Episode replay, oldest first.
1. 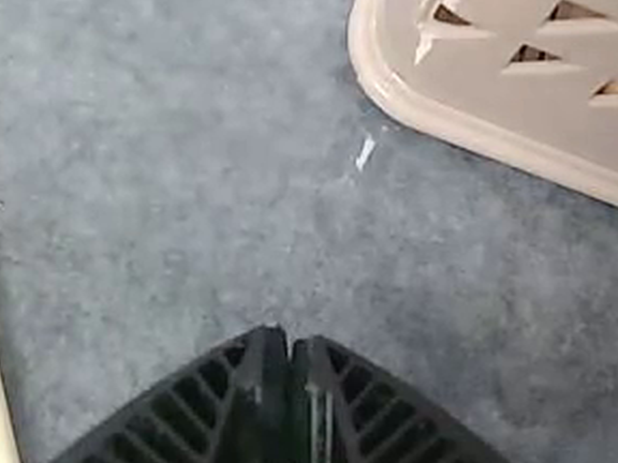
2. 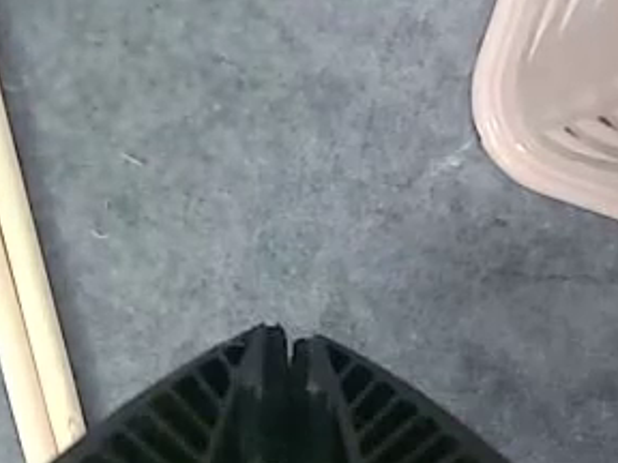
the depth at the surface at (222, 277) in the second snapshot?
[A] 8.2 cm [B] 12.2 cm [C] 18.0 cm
[C]
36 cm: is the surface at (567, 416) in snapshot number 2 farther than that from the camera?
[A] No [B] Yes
[A]
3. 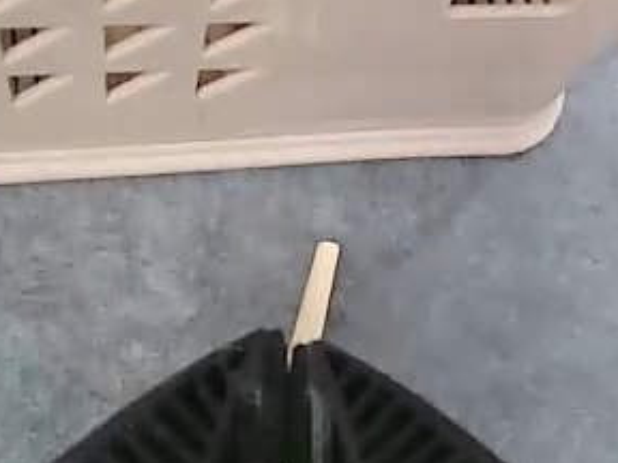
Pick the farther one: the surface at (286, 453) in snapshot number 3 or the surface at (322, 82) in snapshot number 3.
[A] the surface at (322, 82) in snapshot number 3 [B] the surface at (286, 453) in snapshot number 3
[A]
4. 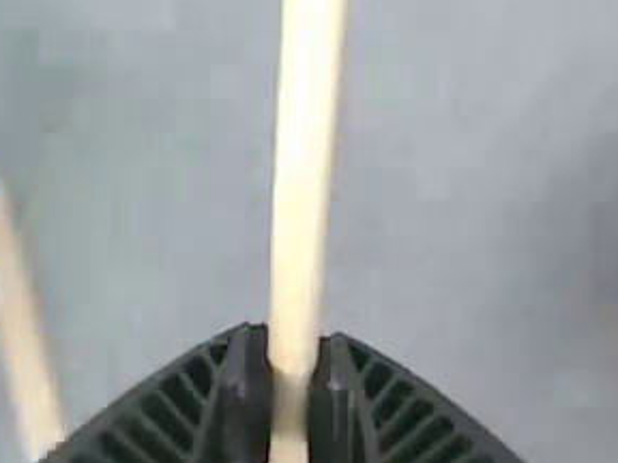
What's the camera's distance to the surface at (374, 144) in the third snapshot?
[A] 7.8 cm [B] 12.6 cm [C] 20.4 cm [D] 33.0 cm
[C]
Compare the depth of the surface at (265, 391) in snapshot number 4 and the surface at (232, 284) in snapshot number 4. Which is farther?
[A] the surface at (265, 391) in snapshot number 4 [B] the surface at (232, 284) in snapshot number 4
[B]
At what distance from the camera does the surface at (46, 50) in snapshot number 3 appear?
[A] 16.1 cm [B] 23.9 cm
[A]
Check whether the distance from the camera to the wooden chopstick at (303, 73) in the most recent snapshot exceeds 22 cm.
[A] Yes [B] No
[B]
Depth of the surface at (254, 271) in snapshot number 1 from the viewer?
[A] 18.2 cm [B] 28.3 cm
[A]
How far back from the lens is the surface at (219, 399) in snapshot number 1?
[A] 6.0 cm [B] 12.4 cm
[B]
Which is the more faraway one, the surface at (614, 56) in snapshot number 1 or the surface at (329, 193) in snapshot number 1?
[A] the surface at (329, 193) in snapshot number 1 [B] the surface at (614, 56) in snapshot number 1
[A]
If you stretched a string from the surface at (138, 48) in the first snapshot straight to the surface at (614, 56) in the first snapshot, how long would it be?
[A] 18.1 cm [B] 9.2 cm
[B]
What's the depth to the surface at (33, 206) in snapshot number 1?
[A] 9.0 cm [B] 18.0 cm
[B]
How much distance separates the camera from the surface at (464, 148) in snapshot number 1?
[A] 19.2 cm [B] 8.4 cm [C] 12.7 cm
[A]
